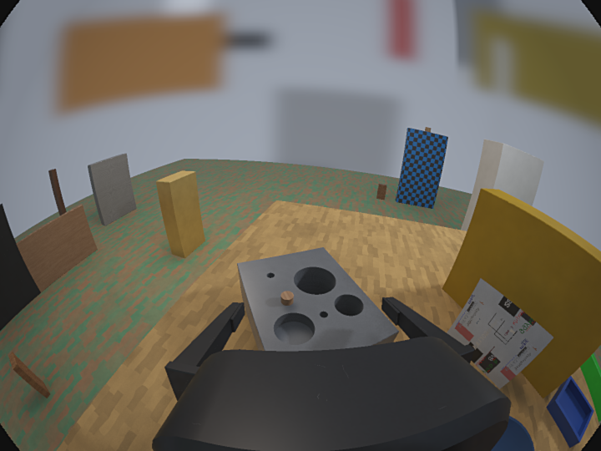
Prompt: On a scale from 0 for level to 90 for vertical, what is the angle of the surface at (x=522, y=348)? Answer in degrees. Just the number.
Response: 90

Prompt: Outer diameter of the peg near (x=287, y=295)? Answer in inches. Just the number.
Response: 0.4

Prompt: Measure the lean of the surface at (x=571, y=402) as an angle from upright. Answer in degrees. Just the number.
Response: 89

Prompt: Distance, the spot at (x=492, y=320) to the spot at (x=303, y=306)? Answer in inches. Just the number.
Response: 7.7

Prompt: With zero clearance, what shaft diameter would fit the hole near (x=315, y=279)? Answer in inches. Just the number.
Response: 1.7

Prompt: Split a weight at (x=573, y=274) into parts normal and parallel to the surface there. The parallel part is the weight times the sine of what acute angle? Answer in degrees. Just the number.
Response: 90

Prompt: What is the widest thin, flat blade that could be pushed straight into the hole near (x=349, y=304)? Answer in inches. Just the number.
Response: 1.1

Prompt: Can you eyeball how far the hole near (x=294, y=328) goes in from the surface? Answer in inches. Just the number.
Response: 0.5

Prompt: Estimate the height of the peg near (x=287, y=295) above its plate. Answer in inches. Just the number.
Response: 0.3

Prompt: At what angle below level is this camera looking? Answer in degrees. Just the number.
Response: 27

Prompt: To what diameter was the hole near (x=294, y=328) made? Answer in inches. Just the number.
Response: 1.3

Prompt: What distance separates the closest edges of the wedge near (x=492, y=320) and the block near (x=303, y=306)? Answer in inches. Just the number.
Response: 3.9

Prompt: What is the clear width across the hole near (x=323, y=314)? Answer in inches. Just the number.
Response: 0.3

